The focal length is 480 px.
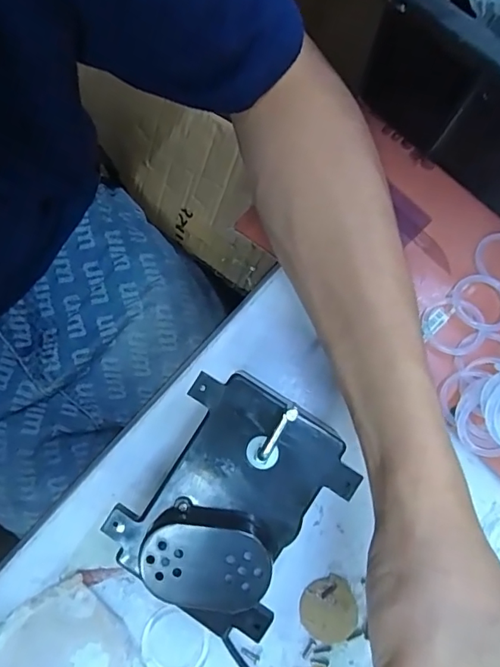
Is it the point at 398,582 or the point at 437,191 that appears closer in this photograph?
the point at 398,582

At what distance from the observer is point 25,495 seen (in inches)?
16.47

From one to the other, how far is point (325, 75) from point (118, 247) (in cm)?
27.3

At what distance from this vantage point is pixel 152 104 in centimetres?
49.4

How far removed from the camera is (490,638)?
6.26 inches

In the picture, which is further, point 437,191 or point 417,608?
point 437,191

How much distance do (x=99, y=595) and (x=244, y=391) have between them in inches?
5.12

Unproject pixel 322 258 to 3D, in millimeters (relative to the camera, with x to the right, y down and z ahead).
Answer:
(35, -37, 233)

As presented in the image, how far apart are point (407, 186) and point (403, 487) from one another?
7.33 inches

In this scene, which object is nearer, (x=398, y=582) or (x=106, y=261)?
(x=398, y=582)

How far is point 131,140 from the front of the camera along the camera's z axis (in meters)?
0.530

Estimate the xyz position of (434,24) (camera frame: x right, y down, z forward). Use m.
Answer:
(0.080, -0.135, 0.209)

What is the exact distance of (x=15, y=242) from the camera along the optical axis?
0.419 metres

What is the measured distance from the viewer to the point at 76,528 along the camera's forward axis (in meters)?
0.246

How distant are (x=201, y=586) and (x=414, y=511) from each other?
0.092 m

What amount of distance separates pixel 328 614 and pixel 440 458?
112 millimetres

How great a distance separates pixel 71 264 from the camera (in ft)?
1.454

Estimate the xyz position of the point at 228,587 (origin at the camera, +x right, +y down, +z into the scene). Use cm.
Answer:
(-0.9, 10.5, 19.9)

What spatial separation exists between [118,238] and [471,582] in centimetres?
39.8

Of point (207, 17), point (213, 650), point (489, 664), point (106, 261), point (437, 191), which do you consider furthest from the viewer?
point (106, 261)

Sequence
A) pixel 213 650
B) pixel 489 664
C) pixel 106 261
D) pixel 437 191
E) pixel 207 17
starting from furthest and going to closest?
pixel 106 261, pixel 437 191, pixel 213 650, pixel 207 17, pixel 489 664

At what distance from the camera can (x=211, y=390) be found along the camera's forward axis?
0.215m

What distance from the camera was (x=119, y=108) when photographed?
1.675ft
